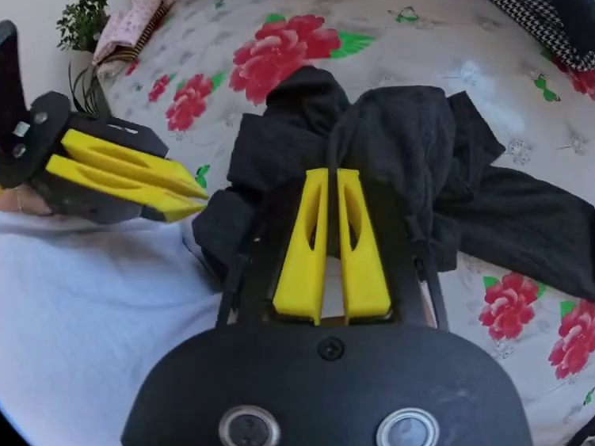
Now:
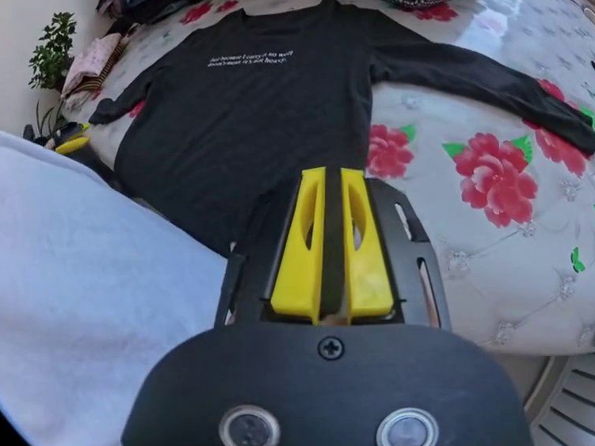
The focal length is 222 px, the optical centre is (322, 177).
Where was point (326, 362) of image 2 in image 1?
on the gripper
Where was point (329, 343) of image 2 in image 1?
on the gripper
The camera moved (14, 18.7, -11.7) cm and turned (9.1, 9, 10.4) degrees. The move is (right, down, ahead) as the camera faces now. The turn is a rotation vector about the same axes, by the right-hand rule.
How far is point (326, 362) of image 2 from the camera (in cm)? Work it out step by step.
In image 1: it moves with the camera, so can't triangulate
Estimated depth ≈ 4.2 cm
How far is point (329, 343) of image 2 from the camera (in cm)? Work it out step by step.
In image 1: it moves with the camera, so can't triangulate
Estimated depth ≈ 4.7 cm
